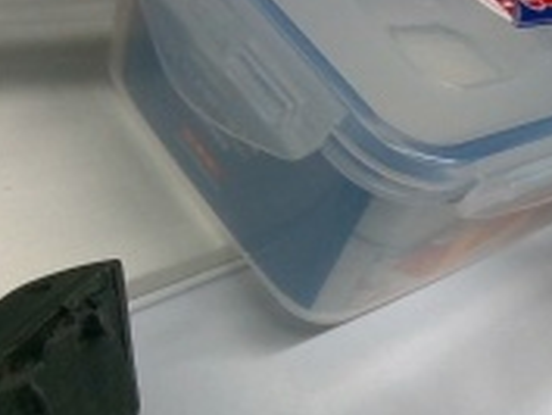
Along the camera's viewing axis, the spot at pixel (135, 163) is 0.208 m out.
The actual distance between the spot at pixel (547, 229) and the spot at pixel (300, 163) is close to 0.151 m.
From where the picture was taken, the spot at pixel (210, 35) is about 0.169 m away.
